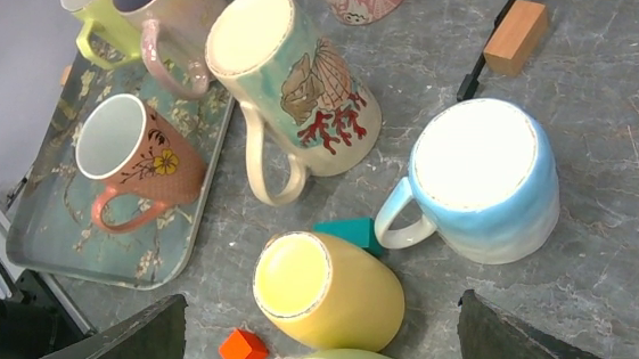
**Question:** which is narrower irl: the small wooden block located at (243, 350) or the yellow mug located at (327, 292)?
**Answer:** the small wooden block

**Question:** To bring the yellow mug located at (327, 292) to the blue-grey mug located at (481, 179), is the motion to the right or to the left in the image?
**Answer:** right

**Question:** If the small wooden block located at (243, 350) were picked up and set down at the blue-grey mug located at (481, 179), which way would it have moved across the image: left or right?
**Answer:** right

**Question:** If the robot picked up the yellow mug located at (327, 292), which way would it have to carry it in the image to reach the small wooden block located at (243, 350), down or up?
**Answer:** down

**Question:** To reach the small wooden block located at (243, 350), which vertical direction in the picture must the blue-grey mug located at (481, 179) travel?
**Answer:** down

